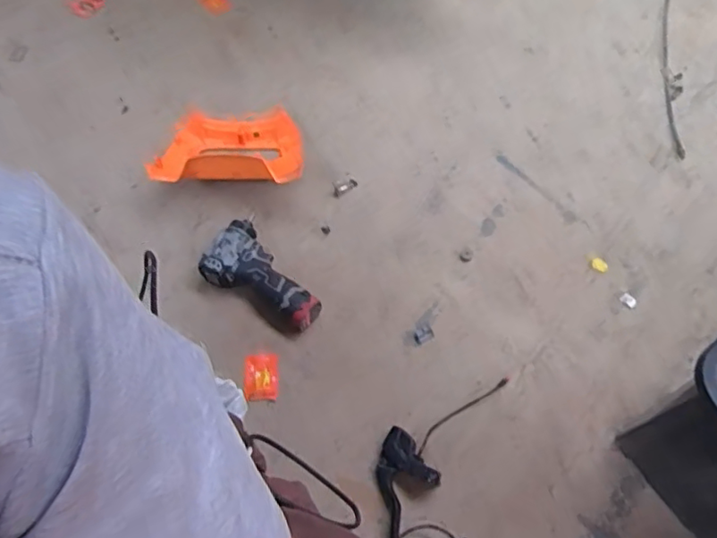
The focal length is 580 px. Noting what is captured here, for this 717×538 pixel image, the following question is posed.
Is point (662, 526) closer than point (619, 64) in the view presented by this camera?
Yes

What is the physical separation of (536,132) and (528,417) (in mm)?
514

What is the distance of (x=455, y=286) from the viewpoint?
910 millimetres

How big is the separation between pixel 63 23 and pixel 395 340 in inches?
36.04

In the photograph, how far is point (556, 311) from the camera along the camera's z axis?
882 millimetres

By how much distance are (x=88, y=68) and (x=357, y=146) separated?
0.552m

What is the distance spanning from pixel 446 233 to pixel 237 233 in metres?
0.337

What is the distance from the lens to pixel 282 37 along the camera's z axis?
1144mm

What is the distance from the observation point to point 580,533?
735mm

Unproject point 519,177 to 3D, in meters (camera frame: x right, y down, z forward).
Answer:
(0.279, -0.158, 1.004)

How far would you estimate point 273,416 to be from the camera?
824mm

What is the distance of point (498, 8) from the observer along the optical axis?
117.0 cm

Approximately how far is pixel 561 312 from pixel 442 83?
0.480 meters

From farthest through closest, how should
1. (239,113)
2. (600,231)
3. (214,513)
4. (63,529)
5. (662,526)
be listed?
(239,113)
(600,231)
(662,526)
(214,513)
(63,529)

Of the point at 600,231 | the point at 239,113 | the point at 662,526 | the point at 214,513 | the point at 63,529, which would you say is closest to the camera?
the point at 63,529

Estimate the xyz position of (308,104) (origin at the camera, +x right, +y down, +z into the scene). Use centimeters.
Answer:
(-9.2, -30.6, 107.7)

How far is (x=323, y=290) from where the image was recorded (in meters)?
0.911

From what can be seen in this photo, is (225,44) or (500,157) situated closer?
(500,157)

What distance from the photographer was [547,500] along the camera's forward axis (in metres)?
0.753

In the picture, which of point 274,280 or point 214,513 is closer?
point 214,513

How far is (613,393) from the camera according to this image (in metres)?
0.824

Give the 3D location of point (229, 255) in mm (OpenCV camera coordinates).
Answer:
(-197, -21, 887)

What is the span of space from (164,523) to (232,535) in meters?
0.040
